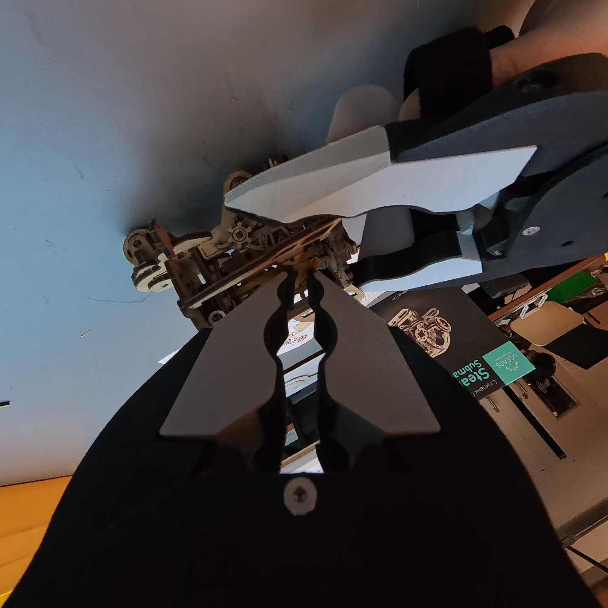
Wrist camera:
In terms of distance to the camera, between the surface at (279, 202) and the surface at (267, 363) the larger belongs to the surface at (279, 202).
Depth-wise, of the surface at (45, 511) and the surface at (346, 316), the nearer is the surface at (346, 316).
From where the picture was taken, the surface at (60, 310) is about 17.0 cm away.
